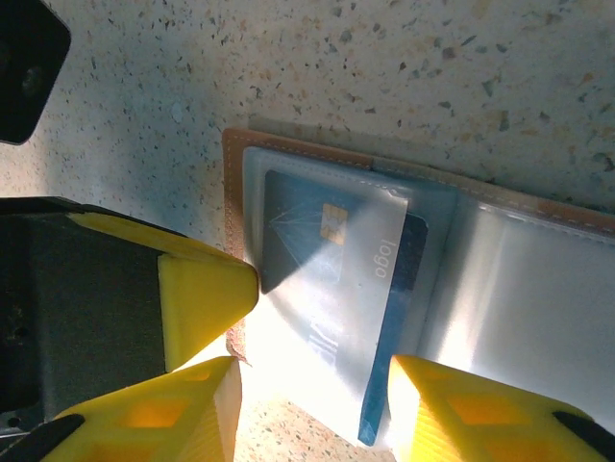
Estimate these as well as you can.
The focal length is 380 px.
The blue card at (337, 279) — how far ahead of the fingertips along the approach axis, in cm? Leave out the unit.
2.8
